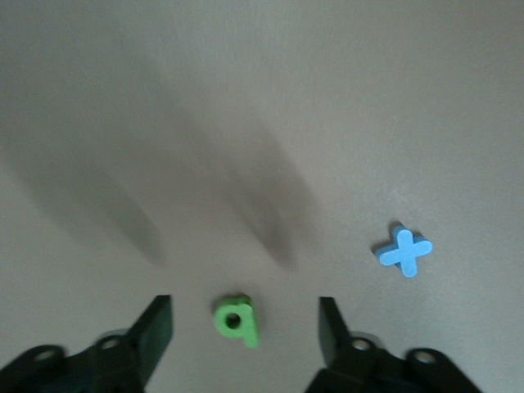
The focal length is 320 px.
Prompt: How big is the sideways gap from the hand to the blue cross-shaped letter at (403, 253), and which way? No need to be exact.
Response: right: 9 cm

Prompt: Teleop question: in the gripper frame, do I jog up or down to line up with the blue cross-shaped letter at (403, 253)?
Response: up

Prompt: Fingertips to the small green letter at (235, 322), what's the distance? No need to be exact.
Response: 4 cm

